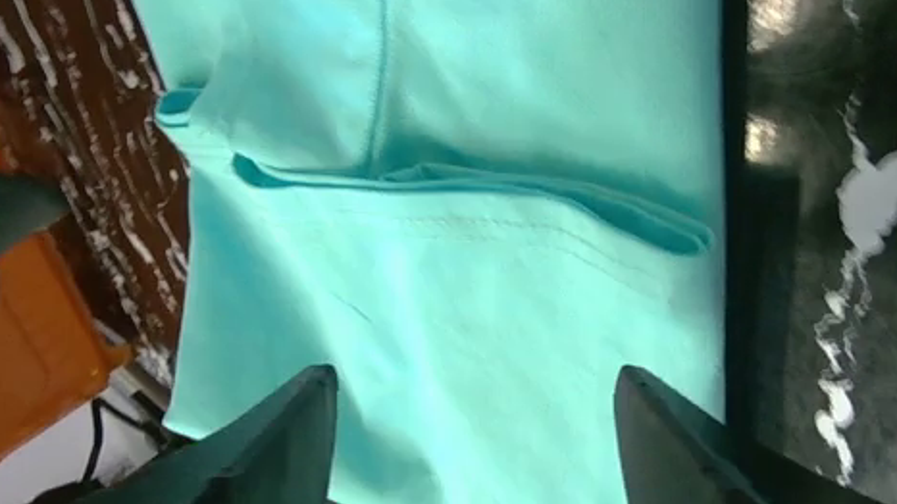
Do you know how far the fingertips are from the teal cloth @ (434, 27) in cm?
about 8.6 centimeters

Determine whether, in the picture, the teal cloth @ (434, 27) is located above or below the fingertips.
above

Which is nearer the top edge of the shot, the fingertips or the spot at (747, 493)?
the fingertips

